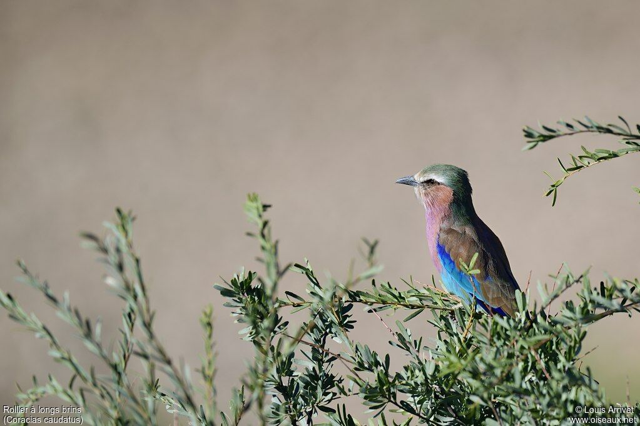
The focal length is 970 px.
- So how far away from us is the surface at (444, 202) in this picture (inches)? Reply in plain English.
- The camera is separated from the surface at (444, 202) by 47.4 in.
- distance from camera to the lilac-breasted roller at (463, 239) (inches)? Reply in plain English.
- Looking through the camera, the lilac-breasted roller at (463, 239) is about 45.6 in away.
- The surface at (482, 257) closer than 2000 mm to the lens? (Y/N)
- Y
